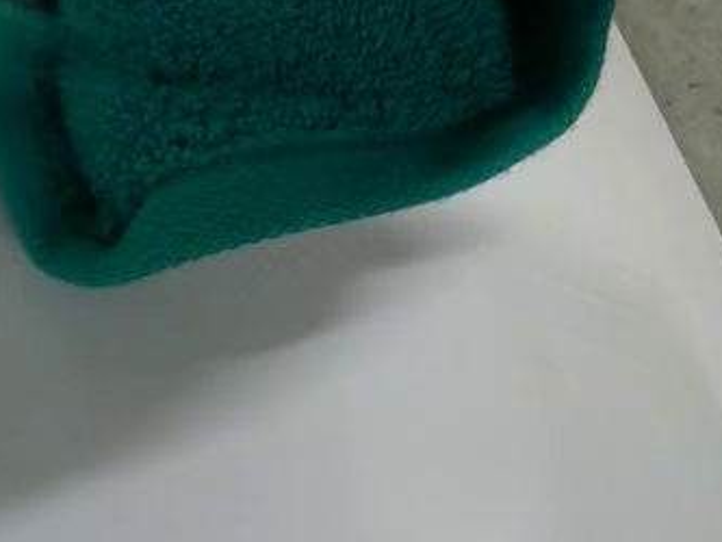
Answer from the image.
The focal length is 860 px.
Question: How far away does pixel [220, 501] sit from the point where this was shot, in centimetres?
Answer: 16.3

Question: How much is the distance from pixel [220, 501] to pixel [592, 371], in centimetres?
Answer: 17.6

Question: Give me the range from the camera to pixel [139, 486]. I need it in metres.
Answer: 0.152

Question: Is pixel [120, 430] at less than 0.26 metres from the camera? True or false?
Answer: true

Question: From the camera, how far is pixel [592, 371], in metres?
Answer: 0.302

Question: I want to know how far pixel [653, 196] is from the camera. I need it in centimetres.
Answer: 46.1

